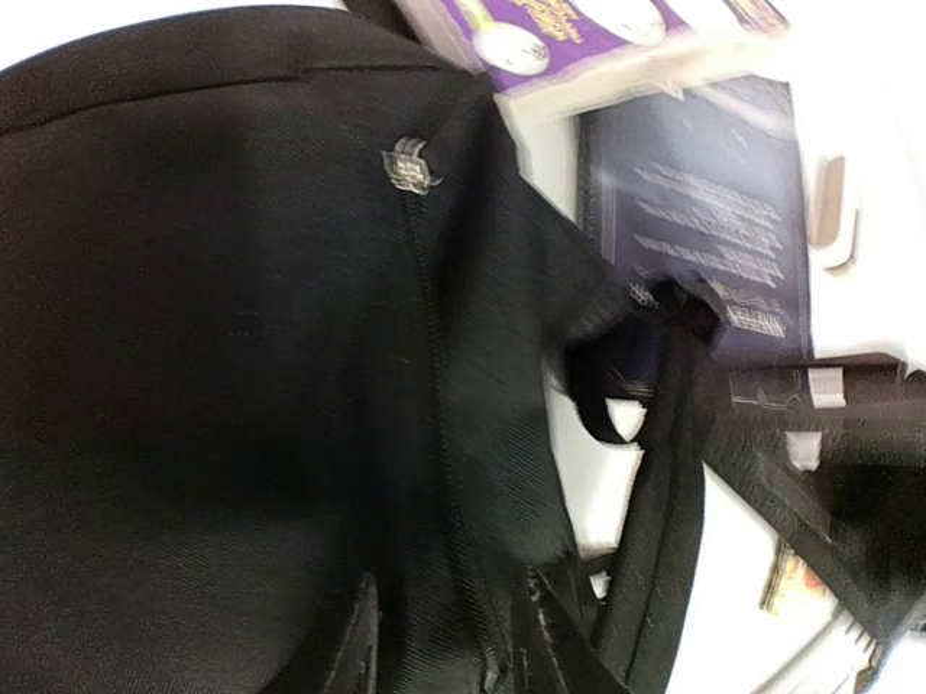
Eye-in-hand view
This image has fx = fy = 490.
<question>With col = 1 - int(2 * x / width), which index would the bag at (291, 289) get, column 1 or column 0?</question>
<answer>column 1</answer>
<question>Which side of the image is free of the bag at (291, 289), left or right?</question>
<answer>right</answer>
